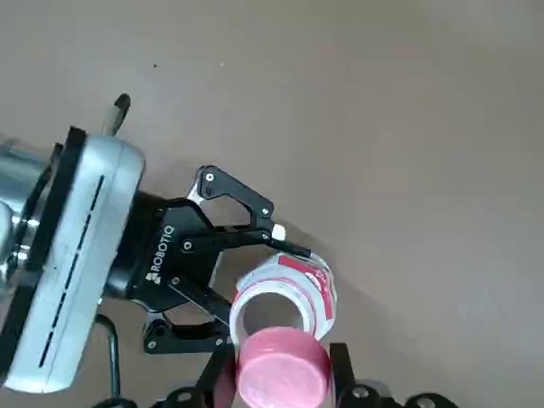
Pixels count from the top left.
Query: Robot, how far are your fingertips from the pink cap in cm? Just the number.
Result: 2.2
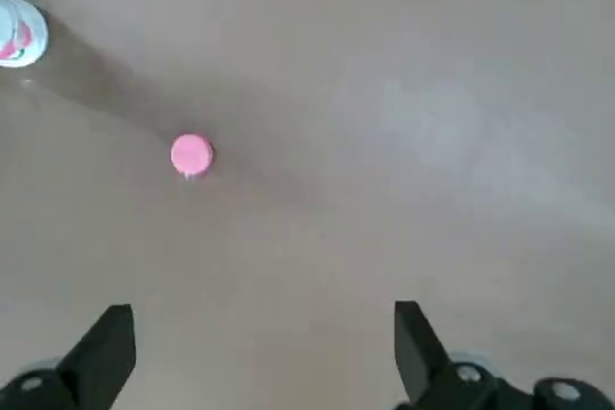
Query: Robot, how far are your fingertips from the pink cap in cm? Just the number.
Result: 29.5
